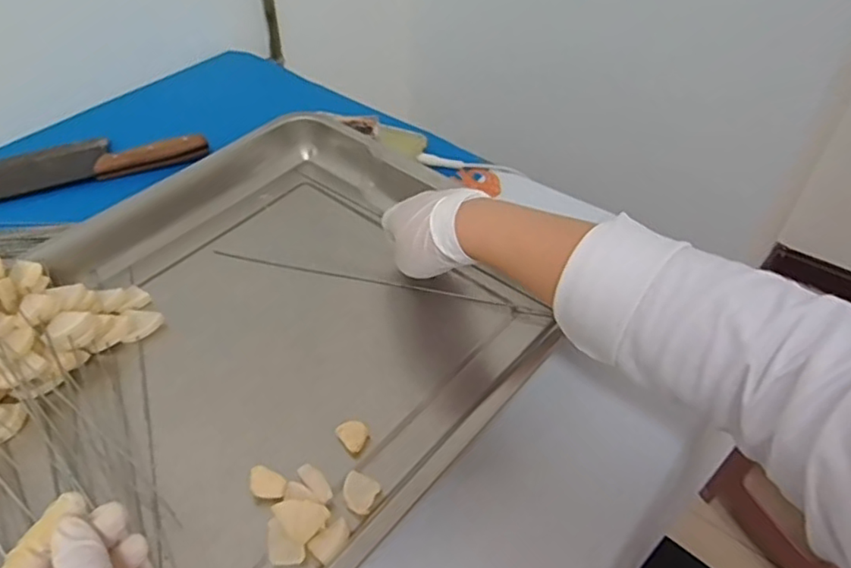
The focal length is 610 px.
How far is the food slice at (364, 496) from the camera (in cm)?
41.9
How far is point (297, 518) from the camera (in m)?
0.396
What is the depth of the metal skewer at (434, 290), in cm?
55.9
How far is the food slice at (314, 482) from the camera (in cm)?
41.8
